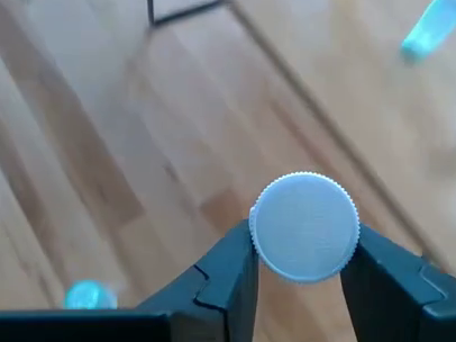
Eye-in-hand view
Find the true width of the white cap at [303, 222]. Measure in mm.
26 millimeters

